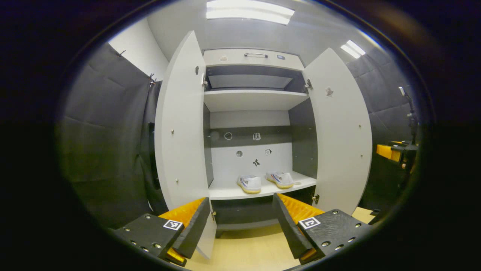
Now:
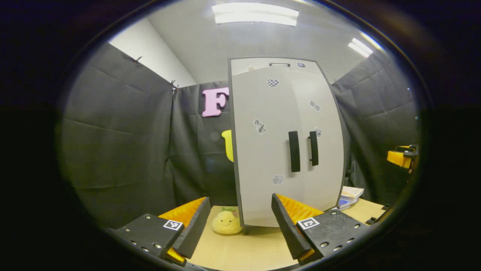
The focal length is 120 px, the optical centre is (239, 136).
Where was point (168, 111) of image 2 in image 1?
[142, 105]
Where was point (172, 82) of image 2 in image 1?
[150, 75]
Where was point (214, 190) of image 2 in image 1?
hidden
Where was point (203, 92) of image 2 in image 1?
hidden
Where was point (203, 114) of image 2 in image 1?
hidden
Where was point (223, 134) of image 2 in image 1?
hidden
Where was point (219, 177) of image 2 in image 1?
hidden
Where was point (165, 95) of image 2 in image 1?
[142, 89]
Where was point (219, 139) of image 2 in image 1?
hidden
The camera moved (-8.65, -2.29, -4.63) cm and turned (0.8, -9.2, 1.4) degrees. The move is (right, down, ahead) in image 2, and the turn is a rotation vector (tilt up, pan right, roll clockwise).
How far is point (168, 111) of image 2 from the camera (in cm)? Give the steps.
Same point in image 1: (142, 105)
Lens distortion: too large to triangulate
Depth by eye ≈ 108.4 cm
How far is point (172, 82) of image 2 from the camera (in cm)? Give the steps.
Same point in image 1: (150, 75)
Lens distortion: too large to triangulate
Depth by eye ≈ 119.9 cm
